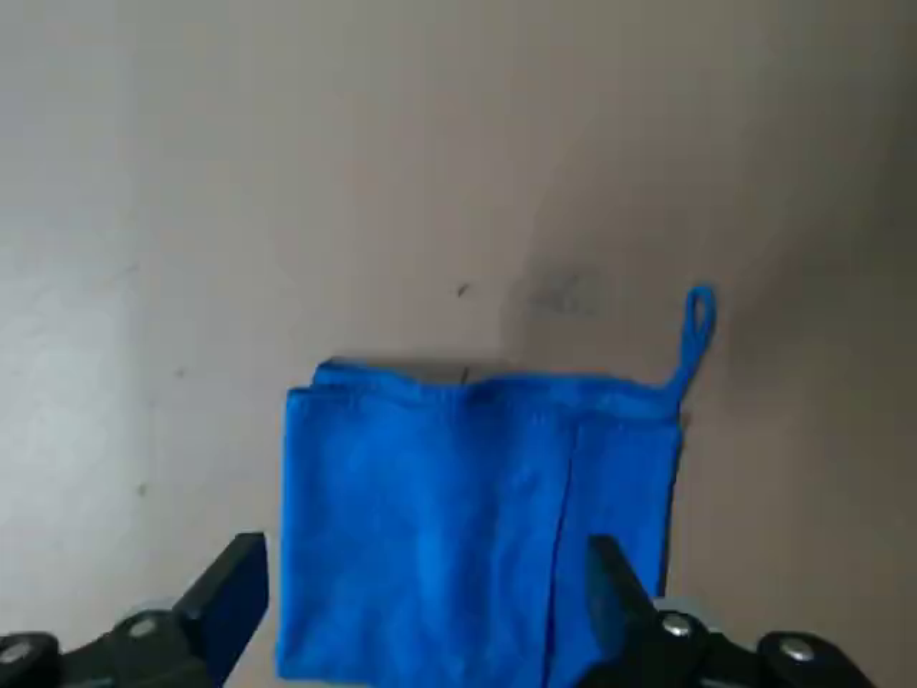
How far left or right should I steer the arm to line up with the dishcloth in inches?
=> Right 0.6 inches
How far does the arm still need to advance before the fingertips are even with the dishcloth in inches?
=> 3.2 inches
